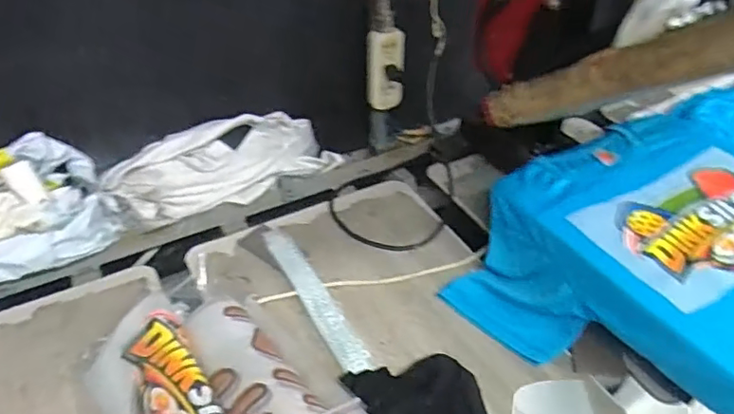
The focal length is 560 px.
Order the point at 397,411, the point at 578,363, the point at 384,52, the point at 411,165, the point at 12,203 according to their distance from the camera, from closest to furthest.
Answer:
1. the point at 397,411
2. the point at 578,363
3. the point at 12,203
4. the point at 384,52
5. the point at 411,165

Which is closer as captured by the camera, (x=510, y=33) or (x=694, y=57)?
(x=694, y=57)

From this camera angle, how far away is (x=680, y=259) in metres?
0.709

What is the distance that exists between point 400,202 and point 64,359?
1.862 ft

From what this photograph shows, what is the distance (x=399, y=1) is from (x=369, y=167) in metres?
0.308

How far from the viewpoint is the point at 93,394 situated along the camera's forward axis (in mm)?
688

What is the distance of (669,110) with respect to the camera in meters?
1.184

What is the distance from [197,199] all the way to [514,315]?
0.544 meters

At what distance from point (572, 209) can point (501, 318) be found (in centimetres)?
18.4

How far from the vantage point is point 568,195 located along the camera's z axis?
812mm

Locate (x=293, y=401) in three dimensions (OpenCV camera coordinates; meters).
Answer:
(-0.078, 0.206, 0.596)

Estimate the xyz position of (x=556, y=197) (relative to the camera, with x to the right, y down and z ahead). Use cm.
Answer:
(27.3, -1.4, 80.7)

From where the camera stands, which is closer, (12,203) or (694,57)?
(694,57)

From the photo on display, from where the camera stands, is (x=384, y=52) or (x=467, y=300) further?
(x=384, y=52)

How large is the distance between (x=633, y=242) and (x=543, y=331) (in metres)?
0.168

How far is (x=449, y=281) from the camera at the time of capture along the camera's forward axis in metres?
0.850

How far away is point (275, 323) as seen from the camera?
75.4cm

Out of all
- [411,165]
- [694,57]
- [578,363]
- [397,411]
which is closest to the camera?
[694,57]

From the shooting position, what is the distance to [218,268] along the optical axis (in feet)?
2.892

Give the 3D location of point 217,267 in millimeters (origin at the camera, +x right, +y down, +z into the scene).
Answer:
(-235, 95, 881)

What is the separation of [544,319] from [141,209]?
2.167ft

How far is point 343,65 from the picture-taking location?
47.61 inches

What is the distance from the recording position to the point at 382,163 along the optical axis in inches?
43.32
